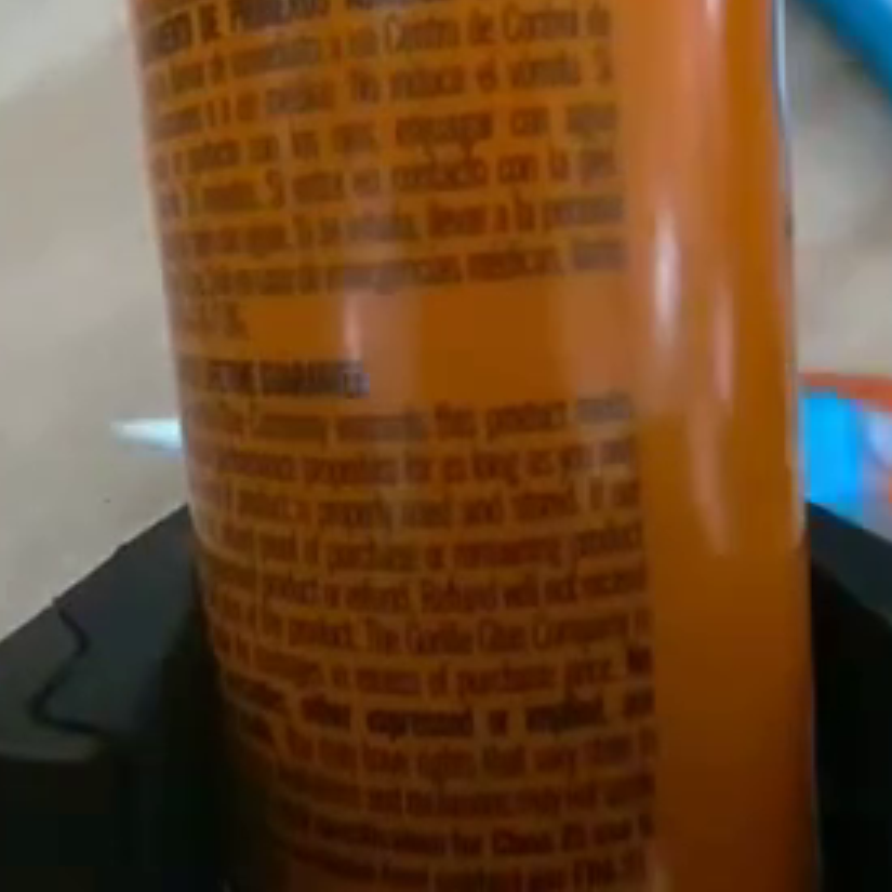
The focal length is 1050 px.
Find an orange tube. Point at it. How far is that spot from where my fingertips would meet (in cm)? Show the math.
Where the fingertips would meet: at (476, 501), depth ≈ 11.0 cm
Orange tube: at (452, 277), depth ≈ 6.2 cm
Ahead = object depth - fingertip depth = 6.2 - 11.0 = -4.8 cm
Right of the fingertips ≈ -0.6 cm
Down from the fingertips ≈ -2.1 cm
Total distance = sqrt(ahead^2 + right^2 + down^2) = sqrt((-4.8)^2 + (-0.6)^2 + (-2.1)^2) = 5.3 cm
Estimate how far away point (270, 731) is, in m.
0.070
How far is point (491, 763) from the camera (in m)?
0.063
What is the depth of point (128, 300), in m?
0.284
